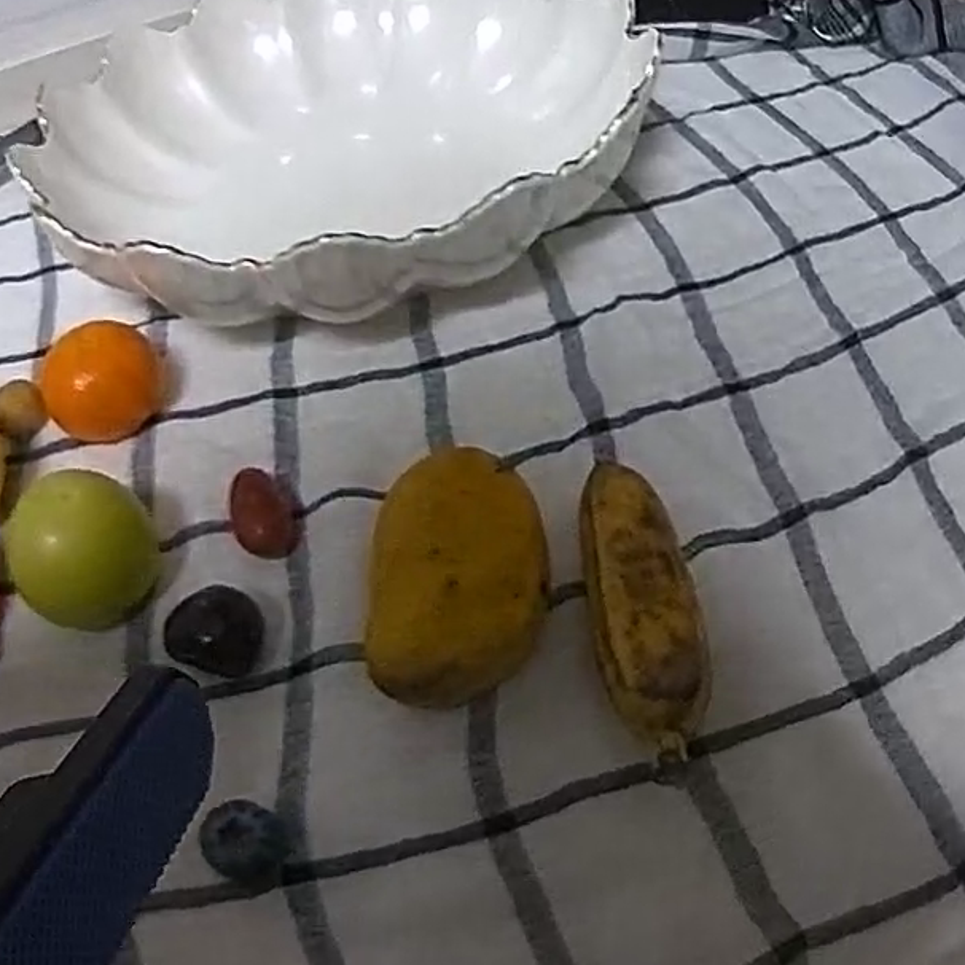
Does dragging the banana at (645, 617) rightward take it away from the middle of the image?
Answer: yes
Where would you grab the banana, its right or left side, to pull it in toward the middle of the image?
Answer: left
